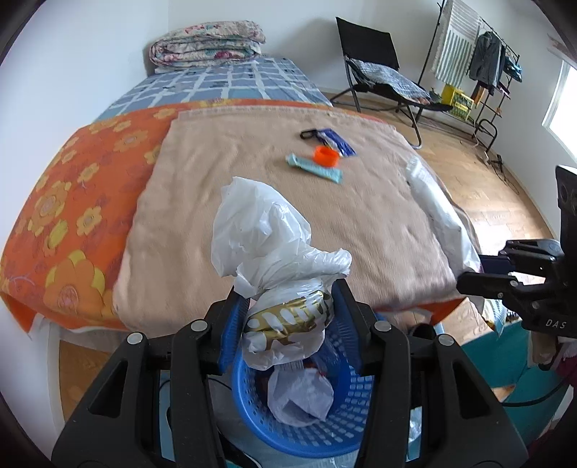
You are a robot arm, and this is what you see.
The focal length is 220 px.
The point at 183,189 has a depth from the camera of 32.5 cm.
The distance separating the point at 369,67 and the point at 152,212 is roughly 156.0 cm.
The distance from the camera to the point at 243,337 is 8.9 cm.
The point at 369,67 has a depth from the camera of 114.7 cm.
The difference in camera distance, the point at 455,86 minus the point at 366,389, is 102.5 cm.
